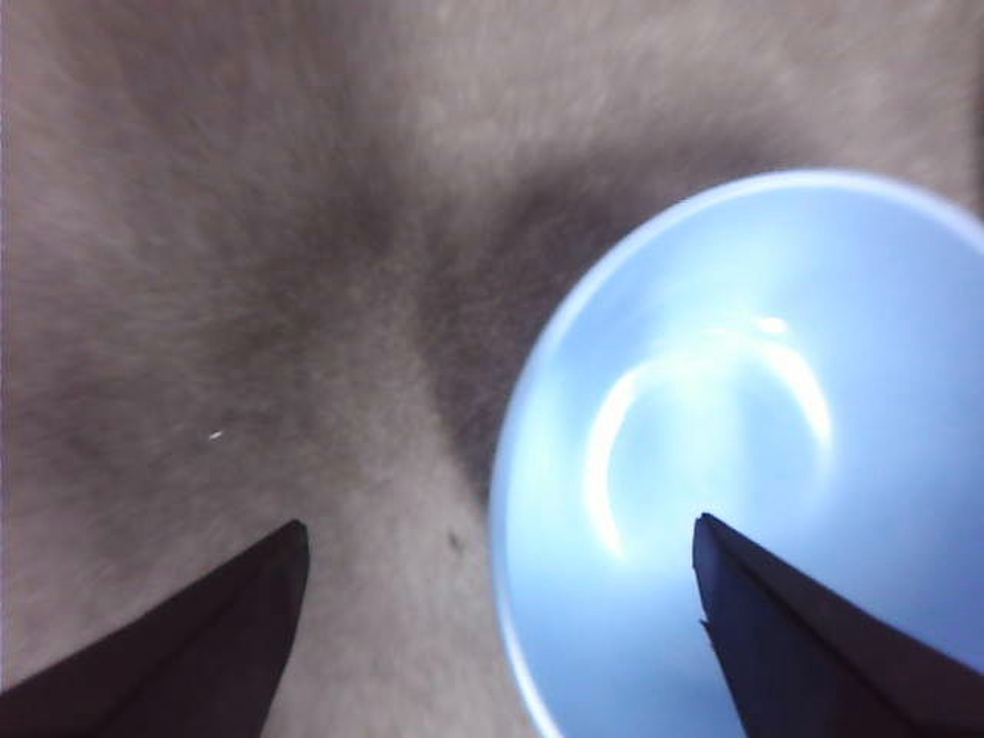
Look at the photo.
**What's the sideways correction so the jaws line up with the blue bowl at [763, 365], in cm?**
Right by 6.8 centimeters

**Is the blue bowl beyond where the jaws end up after a 2.9 centimeters advance along their pointing direction? Answer yes or no.**
Yes

